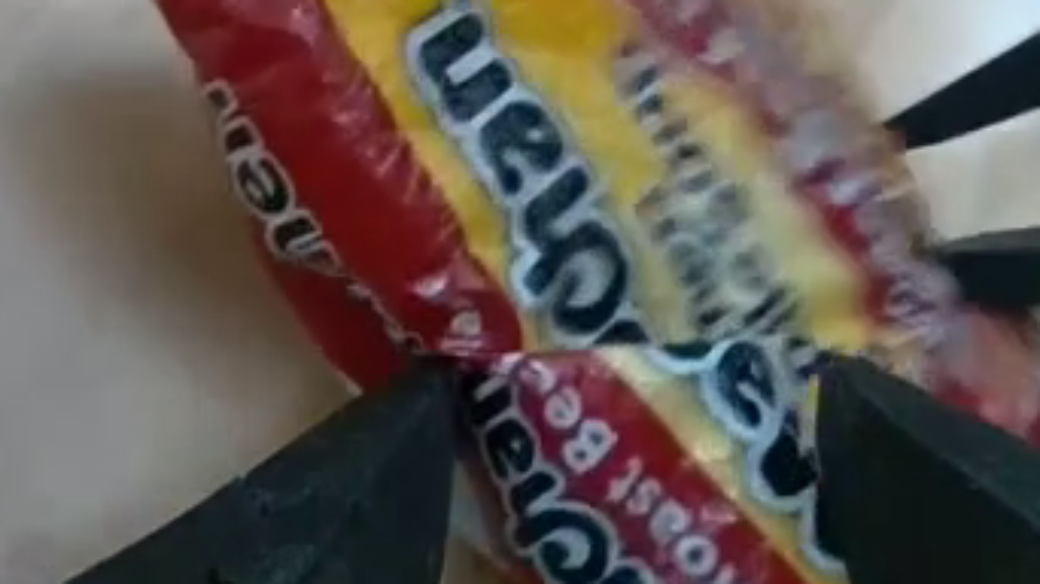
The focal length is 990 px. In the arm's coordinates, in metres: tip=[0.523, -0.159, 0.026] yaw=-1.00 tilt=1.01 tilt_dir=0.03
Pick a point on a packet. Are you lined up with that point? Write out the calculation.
Packet: at (615, 491)
Spot straight below the gripper: (641, 396)
Error right in the picture ≈ -0.003 m
Error up in the picture ≈ -0.011 m
Picture right, in the arm's axes = (cos(yaw), sin(yaw)) = (cos(-1.00), sin(-1.00)) = (0.540, -0.841)
Picture up, in the arm's axes = (-sin(yaw), cos(yaw)) = (0.841, 0.540)
Move = error right × picture right + error up × picture up = -0.003 × (0.540, -0.841) + (-0.011) × (0.841, 0.540) = (-0.011, -0.003) m
Target = tip + move = (0.523, -0.159) + (-0.011, -0.003) = (0.512, -0.162) m
Distance to move = √((-0.011)² + (-0.003)²) = 0.011 m
Lined up (within 0.02 m)? 0.011 < 0.02, so yes
